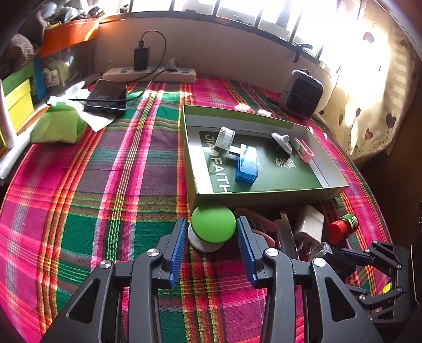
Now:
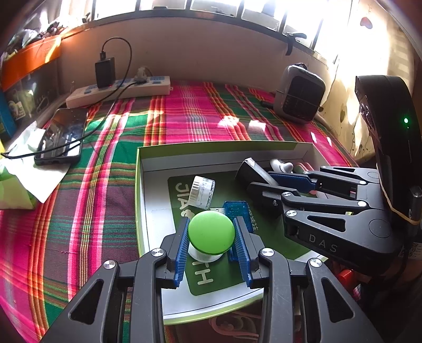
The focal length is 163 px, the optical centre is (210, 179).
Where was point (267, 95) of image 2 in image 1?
[274, 94]
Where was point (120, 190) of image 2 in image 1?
[163, 133]
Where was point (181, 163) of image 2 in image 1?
[210, 122]
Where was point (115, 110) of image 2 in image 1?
[151, 87]
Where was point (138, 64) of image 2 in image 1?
[169, 56]
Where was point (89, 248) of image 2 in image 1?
[132, 166]
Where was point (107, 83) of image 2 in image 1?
[142, 67]
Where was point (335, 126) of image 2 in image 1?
[333, 128]
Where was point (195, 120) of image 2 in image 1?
[217, 102]
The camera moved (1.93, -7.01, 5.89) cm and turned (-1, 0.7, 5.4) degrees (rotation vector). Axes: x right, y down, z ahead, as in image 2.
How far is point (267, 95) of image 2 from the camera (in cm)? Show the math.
Same point in image 1: (274, 94)
Lens distortion: too large to triangulate
Depth by eye ≈ 43.0 cm
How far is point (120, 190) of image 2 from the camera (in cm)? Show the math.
Same point in image 1: (163, 133)
Lens distortion: too large to triangulate
Depth by eye ≈ 14.7 cm
